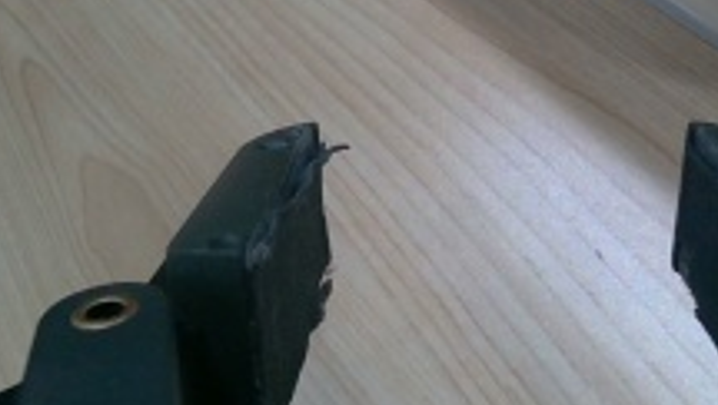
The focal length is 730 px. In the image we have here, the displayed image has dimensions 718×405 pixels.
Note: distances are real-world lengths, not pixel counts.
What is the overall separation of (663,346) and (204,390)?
125mm

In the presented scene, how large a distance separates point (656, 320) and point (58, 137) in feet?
0.662

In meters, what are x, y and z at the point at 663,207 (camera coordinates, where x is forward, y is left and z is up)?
(0.178, -0.078, -0.001)

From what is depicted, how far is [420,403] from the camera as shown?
0.181 metres

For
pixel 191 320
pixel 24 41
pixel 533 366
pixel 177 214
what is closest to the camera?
pixel 191 320

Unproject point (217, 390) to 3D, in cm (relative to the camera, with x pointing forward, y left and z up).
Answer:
(7.7, 1.4, -1.9)

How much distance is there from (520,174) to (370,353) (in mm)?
62

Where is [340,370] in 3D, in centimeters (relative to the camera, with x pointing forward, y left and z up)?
(19.1, 0.4, -4.3)

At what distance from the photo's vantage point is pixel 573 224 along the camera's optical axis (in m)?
0.185

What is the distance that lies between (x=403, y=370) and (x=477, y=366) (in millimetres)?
19

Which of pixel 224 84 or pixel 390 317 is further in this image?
pixel 224 84

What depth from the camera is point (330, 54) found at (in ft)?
0.768

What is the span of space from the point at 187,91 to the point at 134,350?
0.192m

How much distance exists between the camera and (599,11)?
0.207m

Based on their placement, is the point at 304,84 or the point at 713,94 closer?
the point at 713,94

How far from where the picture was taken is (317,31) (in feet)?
0.787

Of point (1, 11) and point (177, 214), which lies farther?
point (1, 11)

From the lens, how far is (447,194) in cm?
20.1

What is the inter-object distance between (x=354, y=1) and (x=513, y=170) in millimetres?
86

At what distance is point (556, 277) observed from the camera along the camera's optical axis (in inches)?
7.12

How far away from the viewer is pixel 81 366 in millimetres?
66

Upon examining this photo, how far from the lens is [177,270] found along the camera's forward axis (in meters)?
0.072

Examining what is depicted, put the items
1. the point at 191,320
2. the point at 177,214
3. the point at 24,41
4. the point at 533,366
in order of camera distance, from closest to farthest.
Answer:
the point at 191,320 < the point at 533,366 < the point at 177,214 < the point at 24,41
